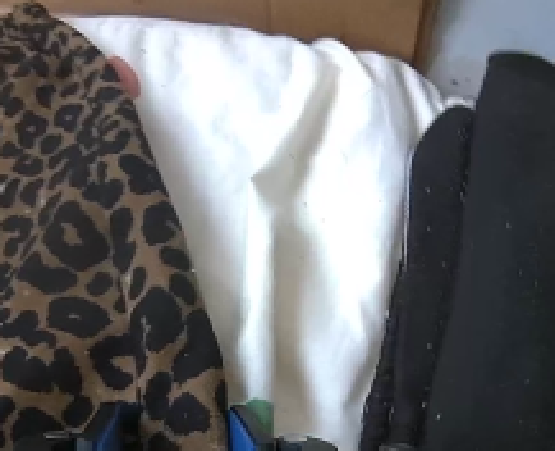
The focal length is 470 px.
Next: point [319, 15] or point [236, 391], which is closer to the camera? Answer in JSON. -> {"estimate": "point [236, 391]"}
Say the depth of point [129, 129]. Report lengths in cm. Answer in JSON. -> {"estimate_cm": 22.4}
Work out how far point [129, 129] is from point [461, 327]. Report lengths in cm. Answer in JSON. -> {"estimate_cm": 17.2}
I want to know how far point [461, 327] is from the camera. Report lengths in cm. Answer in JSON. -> {"estimate_cm": 16.0}
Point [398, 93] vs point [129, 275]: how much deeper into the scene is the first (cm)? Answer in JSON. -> {"estimate_cm": 9.4}
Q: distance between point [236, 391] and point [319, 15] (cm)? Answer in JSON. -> {"estimate_cm": 24.3}
